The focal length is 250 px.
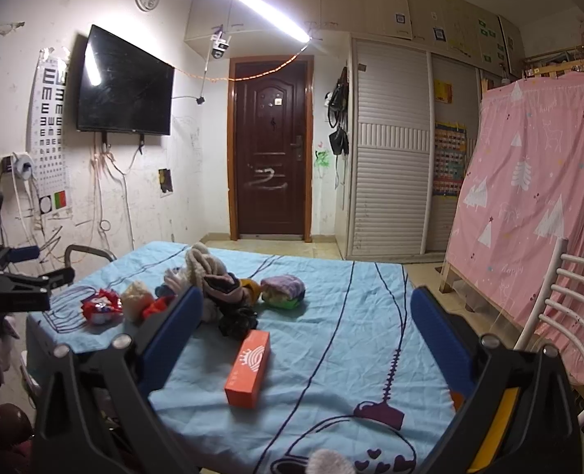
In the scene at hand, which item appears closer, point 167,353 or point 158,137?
point 167,353

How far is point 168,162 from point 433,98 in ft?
7.682

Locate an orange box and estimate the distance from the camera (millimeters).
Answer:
(249, 368), 203 millimeters

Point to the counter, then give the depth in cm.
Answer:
(343,330), 29.4 cm

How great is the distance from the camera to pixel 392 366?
0.748 feet

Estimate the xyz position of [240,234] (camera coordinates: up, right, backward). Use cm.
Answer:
(2.8, -59.4, -288.3)

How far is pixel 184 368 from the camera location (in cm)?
22.2

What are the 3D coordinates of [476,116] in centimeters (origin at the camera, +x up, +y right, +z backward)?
(114.9, 178.8, -176.5)

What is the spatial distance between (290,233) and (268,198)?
465 millimetres

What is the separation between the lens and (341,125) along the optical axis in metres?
1.970

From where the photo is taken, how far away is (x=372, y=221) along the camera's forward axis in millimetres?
2093

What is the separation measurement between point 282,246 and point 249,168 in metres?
0.915

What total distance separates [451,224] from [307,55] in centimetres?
229.2

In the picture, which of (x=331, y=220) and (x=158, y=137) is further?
(x=331, y=220)

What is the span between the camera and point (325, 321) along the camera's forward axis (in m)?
0.314

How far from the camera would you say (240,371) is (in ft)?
0.650

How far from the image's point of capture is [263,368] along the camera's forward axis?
225 mm

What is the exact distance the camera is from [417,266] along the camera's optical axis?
211.1 centimetres
